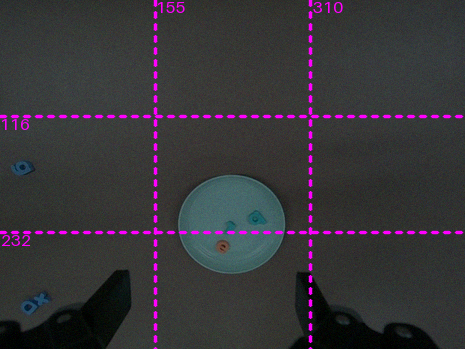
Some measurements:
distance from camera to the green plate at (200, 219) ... 540 millimetres
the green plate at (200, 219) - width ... 200 millimetres
